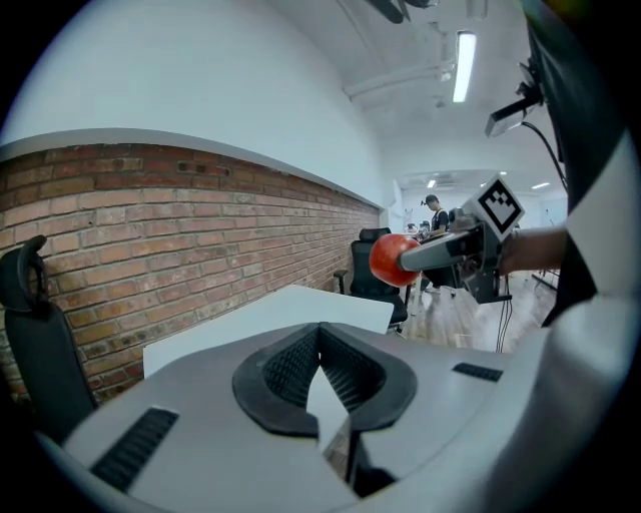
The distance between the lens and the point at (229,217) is 55.3 centimeters.
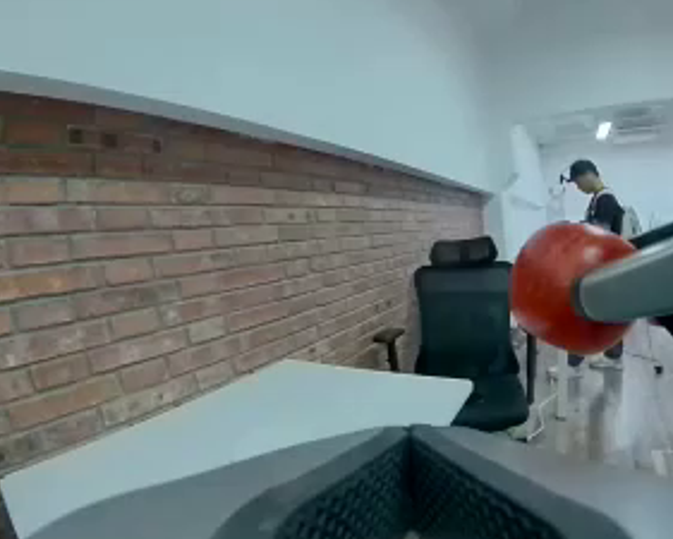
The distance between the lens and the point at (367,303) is 149.6 centimeters.
